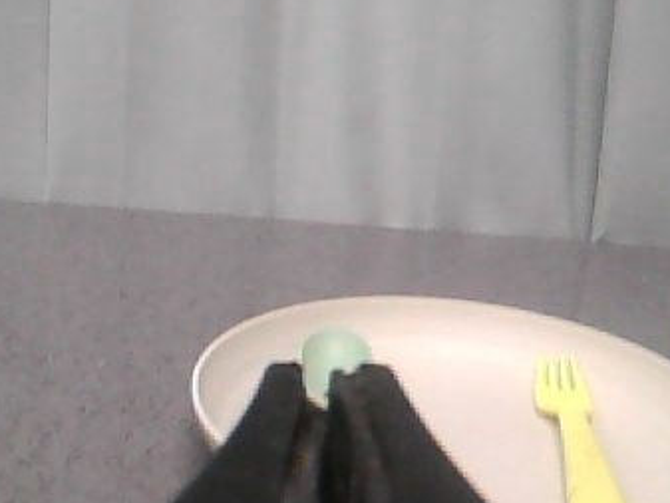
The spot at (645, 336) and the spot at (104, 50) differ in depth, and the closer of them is the spot at (645, 336).
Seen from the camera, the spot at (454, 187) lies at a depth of 781 mm.
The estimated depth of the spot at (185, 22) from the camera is 745 mm.
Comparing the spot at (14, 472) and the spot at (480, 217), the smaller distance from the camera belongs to the spot at (14, 472).
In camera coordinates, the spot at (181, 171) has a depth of 778 mm.
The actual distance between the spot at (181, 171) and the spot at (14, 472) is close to 427 mm.
